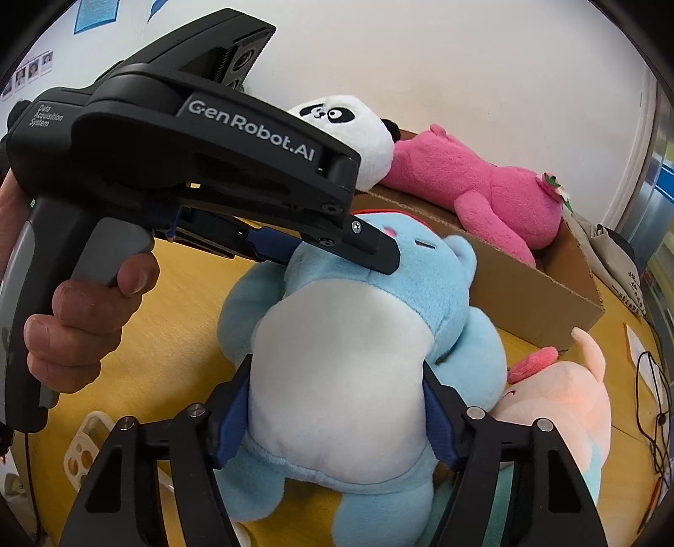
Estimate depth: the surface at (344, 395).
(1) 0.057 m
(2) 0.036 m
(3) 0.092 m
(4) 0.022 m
3
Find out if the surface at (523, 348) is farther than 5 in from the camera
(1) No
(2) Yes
2
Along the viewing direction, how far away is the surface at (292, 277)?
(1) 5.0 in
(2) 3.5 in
1
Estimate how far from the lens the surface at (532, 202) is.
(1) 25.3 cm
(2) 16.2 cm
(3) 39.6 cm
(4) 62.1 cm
1
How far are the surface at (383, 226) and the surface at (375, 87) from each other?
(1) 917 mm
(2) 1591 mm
1
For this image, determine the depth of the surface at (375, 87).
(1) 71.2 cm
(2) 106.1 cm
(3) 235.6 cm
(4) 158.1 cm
1
